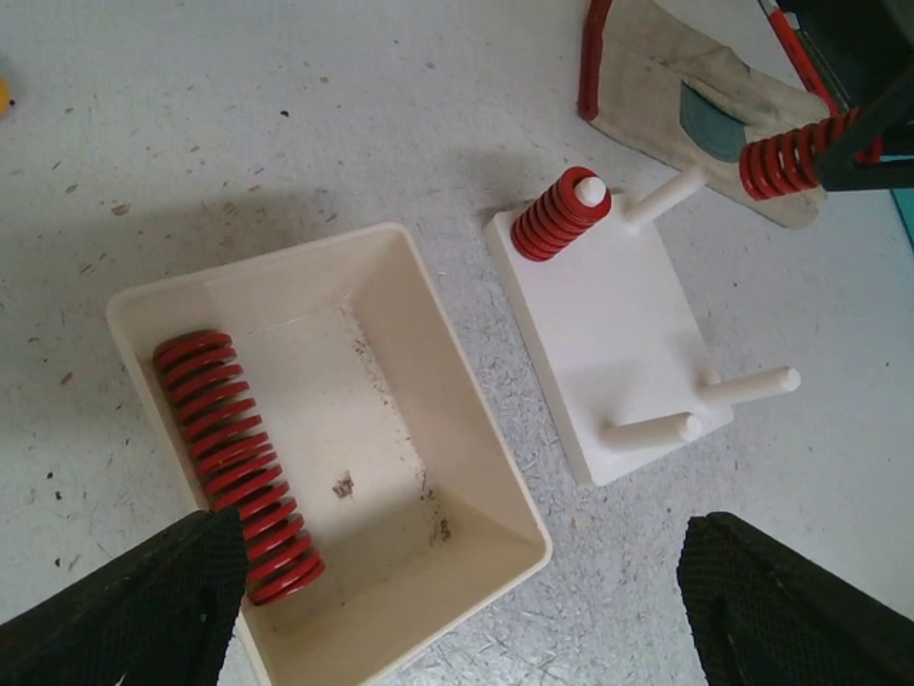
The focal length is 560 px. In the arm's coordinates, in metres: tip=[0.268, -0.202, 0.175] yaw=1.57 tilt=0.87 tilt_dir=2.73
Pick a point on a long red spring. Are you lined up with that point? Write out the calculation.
Long red spring: pixel (236, 463)
Where the gripper would land if lowered vertically: (316, 543)
Gap right in the picture ≈ -0.033 m
Gap up in the picture ≈ 0.029 m
Picture right, in the arm's axes = (cos(yaw), sin(yaw)) = (cos(1.57), sin(1.57)) = (0.001, 1.000)
Picture up, in the arm's axes = (-sin(yaw), cos(yaw)) = (-1.000, 0.001)
Move = gap right × picture right + gap up × picture up = -0.033 × (0.001, 1.000) + 0.029 × (-1.000, 0.001) = (-0.029, -0.033) m
New position = tip + move = (0.268, -0.202) + (-0.029, -0.033) = (0.239, -0.235) m
Length of the move = √((-0.029)² + (-0.033)²) = 0.044 m
Lined up (within 0.02 m)? 0.044 ≥ 0.02, so no
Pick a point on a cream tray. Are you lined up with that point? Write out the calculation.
Cream tray: pixel (471, 430)
Where the gripper would land if lowered vertically: (316, 543)
Gap right in the picture ≈ 0.053 m
Gap up in the picture ≈ 0.043 m
Picture right, in the arm's axes = (cos(yaw), sin(yaw)) = (cos(1.57), sin(1.57)) = (0.001, 1.000)
Picture up, in the arm's axes = (-sin(yaw), cos(yaw)) = (-1.000, 0.001)
Move = gap right × picture right + gap up × picture up = 0.053 × (0.001, 1.000) + 0.043 × (-1.000, 0.001) = (-0.043, 0.053) m
New position = tip + move = (0.268, -0.202) + (-0.043, 0.053) = (0.225, -0.149) m
Length of the move = √((-0.043)² + 0.053²) = 0.068 m
Lined up (within 0.02 m)? 0.068 ≥ 0.02, so no
